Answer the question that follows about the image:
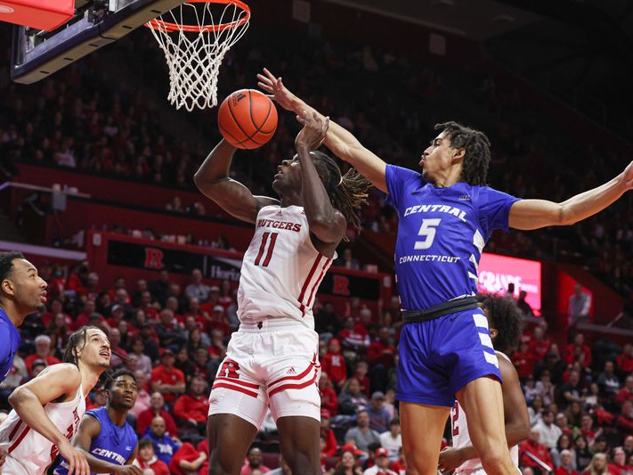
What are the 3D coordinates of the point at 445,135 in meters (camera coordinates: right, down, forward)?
(0.72, -0.56, 5.28)

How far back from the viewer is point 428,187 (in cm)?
519

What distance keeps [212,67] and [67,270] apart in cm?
890

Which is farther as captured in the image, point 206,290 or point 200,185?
point 206,290

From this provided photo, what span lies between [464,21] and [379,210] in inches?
385

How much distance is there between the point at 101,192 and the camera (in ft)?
60.7

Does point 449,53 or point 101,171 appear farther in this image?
point 449,53

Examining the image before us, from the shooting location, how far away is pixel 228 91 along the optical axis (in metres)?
23.3

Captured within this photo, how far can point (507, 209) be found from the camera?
4965mm

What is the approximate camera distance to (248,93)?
5.67m

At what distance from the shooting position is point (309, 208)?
16.6 feet

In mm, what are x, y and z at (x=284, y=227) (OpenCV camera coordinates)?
(-181, -55, 5373)

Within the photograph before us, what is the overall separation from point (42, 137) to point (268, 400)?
14789mm

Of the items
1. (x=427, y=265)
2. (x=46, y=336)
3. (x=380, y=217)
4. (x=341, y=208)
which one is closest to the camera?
(x=427, y=265)

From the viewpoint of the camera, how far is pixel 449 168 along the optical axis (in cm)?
525

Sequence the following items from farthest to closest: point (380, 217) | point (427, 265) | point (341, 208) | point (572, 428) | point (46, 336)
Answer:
1. point (380, 217)
2. point (572, 428)
3. point (46, 336)
4. point (341, 208)
5. point (427, 265)

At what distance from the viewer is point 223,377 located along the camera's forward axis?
510 centimetres

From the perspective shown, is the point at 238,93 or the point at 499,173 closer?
the point at 238,93

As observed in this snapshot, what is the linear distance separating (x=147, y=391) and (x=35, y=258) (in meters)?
4.58

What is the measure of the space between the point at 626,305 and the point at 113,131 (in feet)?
42.5

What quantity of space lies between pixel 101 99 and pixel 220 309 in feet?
24.1

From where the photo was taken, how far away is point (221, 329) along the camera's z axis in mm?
15686

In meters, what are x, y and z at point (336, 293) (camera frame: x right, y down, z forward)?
(0.41, 1.12, 18.96)
